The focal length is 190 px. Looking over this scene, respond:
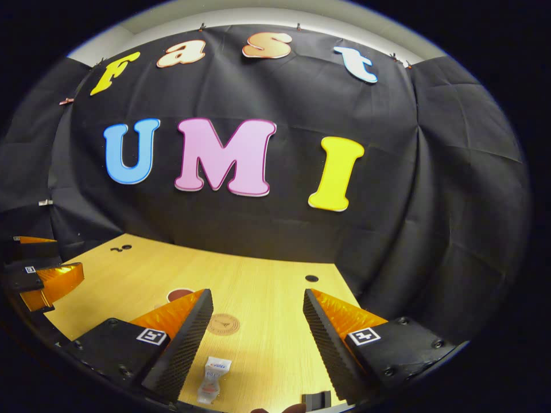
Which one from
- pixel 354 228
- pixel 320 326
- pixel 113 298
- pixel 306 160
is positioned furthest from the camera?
pixel 354 228

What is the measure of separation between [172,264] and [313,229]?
1.882ft

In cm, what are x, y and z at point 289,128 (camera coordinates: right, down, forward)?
(5.6, -30.7, 59.2)

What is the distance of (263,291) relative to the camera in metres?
0.54

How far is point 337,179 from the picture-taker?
2.102ft

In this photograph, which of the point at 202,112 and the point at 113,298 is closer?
the point at 113,298

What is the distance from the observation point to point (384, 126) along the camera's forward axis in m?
0.58

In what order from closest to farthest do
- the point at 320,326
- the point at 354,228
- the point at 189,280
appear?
the point at 320,326 → the point at 189,280 → the point at 354,228

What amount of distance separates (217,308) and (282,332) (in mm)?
193

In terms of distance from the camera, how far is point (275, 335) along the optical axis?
0.34 m

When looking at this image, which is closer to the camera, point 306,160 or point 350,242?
point 306,160

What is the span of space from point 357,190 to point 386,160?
0.19m

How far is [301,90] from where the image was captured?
0.55 meters

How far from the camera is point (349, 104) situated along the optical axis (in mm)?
561

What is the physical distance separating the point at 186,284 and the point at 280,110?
29.40 inches

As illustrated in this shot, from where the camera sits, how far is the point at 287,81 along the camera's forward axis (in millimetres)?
534

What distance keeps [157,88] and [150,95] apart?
0.05 meters

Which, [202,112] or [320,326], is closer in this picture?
[320,326]

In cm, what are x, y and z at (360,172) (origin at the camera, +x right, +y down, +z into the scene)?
(32.4, -14.5, 63.3)

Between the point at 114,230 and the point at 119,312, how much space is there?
646 millimetres

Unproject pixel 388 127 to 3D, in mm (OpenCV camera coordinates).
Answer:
(470, -363, 580)

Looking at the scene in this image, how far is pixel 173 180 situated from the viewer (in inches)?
24.99

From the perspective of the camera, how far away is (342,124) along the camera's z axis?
58.5 cm
